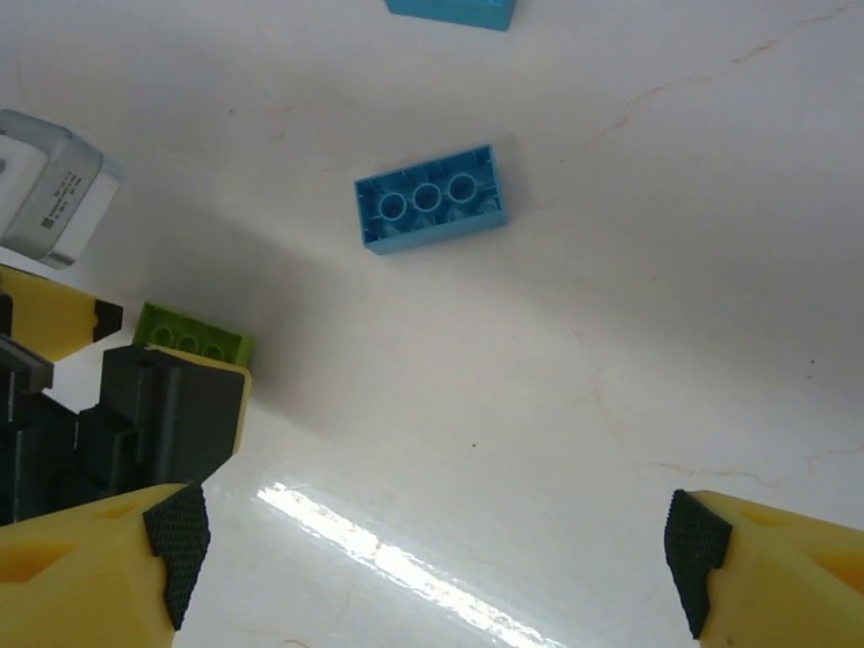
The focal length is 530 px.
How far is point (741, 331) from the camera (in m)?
0.215
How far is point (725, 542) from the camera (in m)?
0.077
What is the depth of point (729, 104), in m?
0.225
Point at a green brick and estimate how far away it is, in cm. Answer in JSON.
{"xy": [164, 327], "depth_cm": 27.2}
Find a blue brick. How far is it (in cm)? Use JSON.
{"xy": [442, 199], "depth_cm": 23.2}
